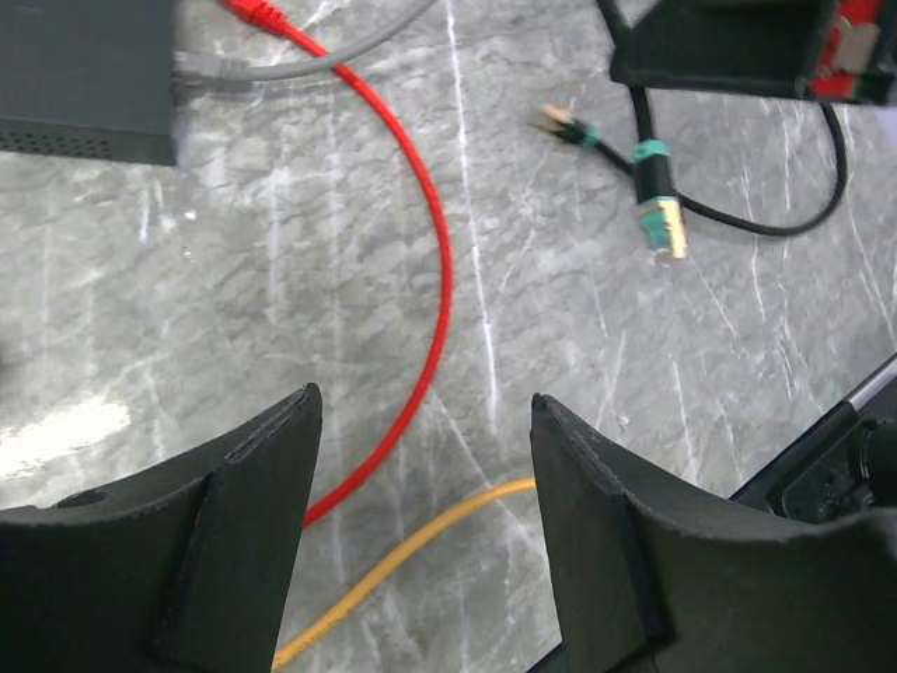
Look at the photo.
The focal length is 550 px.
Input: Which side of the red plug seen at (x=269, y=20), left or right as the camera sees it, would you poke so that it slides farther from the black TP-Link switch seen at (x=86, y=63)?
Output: left
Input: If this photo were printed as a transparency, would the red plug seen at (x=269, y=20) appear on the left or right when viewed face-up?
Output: left
